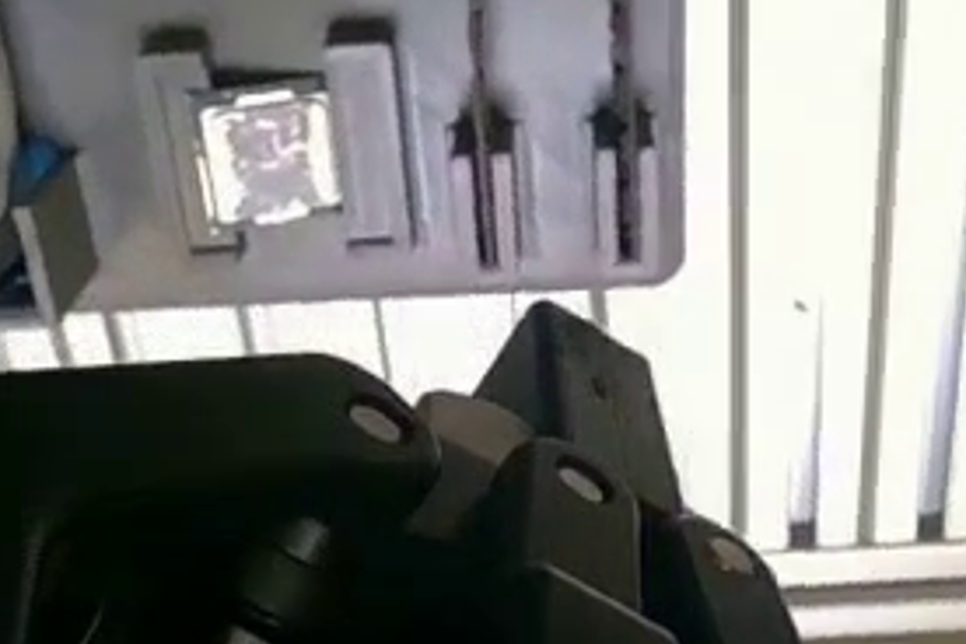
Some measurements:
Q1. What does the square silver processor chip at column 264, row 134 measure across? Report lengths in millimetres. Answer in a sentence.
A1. The true width of the square silver processor chip at column 264, row 134 is 33 millimetres.

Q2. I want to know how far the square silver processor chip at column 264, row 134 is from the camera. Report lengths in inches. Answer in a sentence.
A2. The camera is separated from the square silver processor chip at column 264, row 134 by 13.8 inches.

